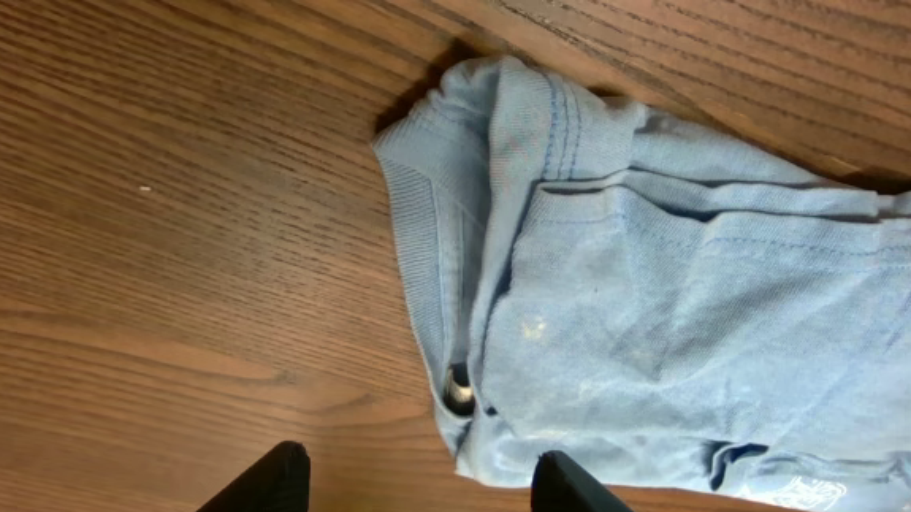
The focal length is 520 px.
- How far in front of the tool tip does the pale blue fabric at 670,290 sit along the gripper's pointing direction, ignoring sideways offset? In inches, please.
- 3.5 in
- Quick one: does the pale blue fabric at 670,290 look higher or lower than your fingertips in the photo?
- higher
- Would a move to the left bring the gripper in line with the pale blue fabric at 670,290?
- nope
